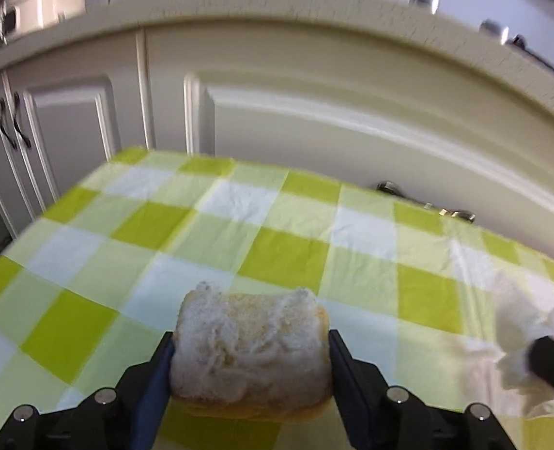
**I need the actual distance from the spot at [155, 114] to the spot at [364, 271], not the on-screen one.
[a] 31.9 cm
[b] 22.1 cm**
[a]

**I need the actual distance from the spot at [153, 401] to the spot at [448, 416], not the on-screen one.
[a] 4.6 cm
[b] 9.2 cm**
[b]

**I need the actual distance from the spot at [474, 372] to the spot at [484, 289], not the on-screen one.
[a] 2.8 cm
[b] 15.7 cm
[c] 5.0 cm
[d] 8.8 cm**
[d]

**the spot at [484, 289] further from lens than the spot at [448, 416]
[a] No
[b] Yes**
[b]

**Is the spot at [364, 271] in excess of 36 cm from the lens?
[a] Yes
[b] No**
[b]

